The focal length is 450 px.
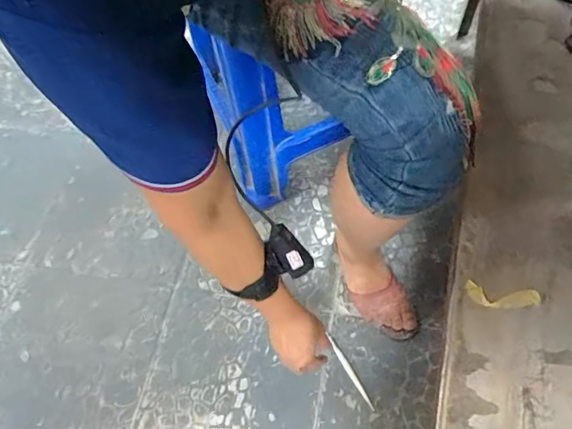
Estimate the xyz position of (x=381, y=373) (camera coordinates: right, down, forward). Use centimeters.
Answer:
(16.4, 27.2, 75.5)

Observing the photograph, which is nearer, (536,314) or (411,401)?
(536,314)

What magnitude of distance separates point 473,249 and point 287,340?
10.92 inches

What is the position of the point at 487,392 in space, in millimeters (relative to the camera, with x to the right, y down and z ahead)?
(231, 204, 494)

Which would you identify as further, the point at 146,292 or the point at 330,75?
the point at 146,292

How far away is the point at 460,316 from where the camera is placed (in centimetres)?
53.0

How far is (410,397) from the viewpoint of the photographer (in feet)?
2.409

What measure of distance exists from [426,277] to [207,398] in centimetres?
43.5

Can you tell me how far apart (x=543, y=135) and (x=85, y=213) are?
0.837 metres

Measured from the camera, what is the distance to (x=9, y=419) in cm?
78.9

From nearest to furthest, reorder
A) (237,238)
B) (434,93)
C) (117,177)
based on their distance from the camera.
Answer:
(434,93) < (237,238) < (117,177)

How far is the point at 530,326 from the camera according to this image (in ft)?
1.714

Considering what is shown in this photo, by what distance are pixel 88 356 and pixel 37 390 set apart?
0.298 feet

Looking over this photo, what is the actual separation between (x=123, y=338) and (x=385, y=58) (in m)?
0.686

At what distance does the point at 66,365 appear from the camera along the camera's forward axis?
82.4cm

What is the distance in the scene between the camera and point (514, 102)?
0.660 meters

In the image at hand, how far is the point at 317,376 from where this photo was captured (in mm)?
766

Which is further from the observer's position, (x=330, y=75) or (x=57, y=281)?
(x=57, y=281)

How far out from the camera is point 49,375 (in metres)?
0.820

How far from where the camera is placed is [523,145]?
62.6cm

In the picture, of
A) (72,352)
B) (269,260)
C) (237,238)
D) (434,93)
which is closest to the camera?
(434,93)

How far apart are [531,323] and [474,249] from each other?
11.1 centimetres

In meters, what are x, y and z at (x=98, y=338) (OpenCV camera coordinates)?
(-0.327, 0.221, 0.837)
